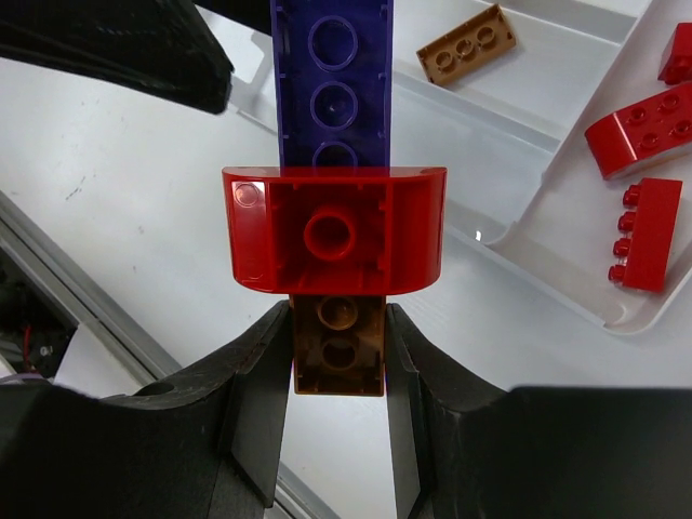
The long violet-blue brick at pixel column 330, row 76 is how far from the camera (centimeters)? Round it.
Approximately 11cm.
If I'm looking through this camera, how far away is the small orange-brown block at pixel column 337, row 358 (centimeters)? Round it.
Looks like 14cm.
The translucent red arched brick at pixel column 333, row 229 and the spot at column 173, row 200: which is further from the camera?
The spot at column 173, row 200 sits farther back.
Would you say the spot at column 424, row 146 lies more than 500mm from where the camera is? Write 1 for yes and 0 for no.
0
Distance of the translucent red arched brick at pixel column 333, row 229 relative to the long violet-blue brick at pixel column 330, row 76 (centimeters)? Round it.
About 4cm.
